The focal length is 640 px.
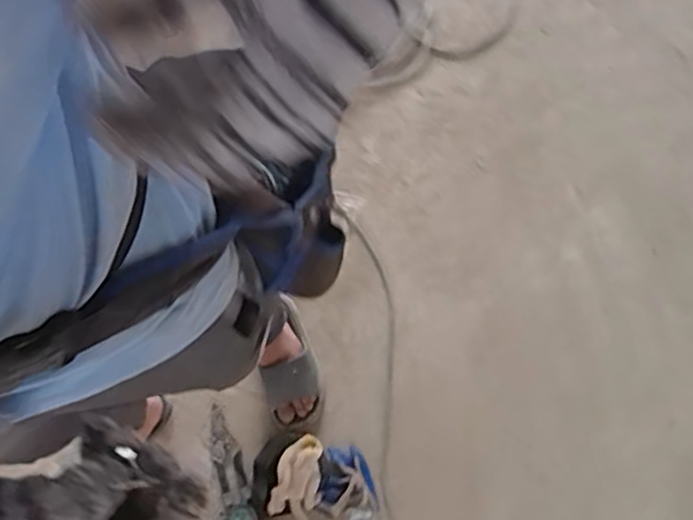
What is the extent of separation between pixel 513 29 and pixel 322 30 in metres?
1.430

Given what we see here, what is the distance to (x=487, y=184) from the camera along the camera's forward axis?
1406 millimetres

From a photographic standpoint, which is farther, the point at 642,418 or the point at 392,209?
the point at 392,209

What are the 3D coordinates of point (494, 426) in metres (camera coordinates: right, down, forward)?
(0.296, 0.332, 1.273)

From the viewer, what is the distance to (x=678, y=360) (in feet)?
4.170

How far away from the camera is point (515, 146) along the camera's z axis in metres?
1.416

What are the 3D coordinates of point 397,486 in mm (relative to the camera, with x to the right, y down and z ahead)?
(102, 446, 1270)

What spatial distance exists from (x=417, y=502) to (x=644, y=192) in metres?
0.812

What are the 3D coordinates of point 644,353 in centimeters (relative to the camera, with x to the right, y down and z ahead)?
(60.1, 18.9, 127.8)

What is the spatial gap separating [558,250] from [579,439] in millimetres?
387

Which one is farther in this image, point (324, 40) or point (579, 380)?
point (579, 380)

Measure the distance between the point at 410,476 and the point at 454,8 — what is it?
1.090 meters

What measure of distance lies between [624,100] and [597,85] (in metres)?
0.070

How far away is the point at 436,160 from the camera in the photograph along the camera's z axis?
4.671 ft

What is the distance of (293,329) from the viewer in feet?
4.431

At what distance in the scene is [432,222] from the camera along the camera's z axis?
4.623 ft

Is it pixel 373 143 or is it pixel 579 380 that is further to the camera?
pixel 373 143

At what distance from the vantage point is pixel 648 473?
1.216m

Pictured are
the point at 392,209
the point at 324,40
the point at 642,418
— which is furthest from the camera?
the point at 392,209

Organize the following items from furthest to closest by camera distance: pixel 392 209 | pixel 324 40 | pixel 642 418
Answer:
pixel 392 209 > pixel 642 418 > pixel 324 40

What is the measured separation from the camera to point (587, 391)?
1.274 meters

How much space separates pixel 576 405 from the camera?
4.173 feet

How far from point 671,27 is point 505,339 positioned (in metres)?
0.825
